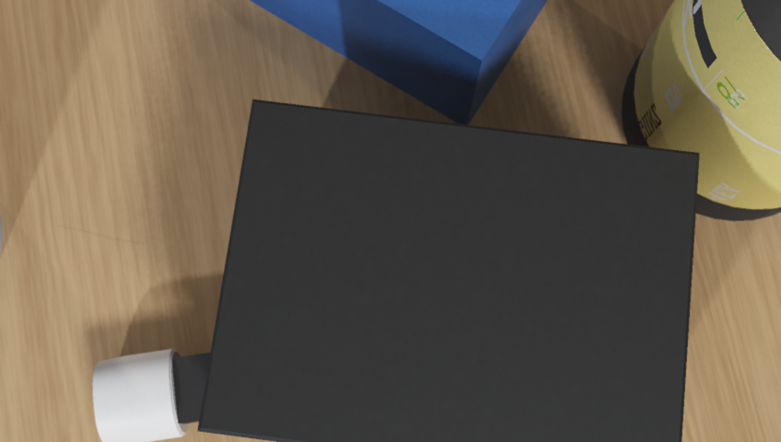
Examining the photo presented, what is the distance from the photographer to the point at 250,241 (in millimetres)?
191

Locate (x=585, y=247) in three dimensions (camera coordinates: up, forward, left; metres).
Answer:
(-0.005, 0.191, -0.039)

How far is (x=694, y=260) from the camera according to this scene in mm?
258

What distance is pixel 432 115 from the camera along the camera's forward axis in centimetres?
26.7

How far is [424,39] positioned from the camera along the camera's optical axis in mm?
225

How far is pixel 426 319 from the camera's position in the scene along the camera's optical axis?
0.616ft

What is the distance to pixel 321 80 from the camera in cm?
26.9

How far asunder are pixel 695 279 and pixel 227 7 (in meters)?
0.150

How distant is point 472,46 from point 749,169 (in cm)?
6.9

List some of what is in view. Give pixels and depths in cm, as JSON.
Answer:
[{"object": "plug", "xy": [148, 395], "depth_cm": 23.2}]

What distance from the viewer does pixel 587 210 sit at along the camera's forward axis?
192mm

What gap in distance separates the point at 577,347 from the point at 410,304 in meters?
0.034

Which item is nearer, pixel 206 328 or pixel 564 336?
pixel 564 336

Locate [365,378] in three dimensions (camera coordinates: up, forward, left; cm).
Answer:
(-3.0, 18.5, 0.5)

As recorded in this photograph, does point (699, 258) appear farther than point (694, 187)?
Yes

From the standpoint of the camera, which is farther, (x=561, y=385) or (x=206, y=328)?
(x=206, y=328)

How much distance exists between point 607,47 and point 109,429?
6.61 inches

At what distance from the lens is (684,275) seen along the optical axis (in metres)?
0.189
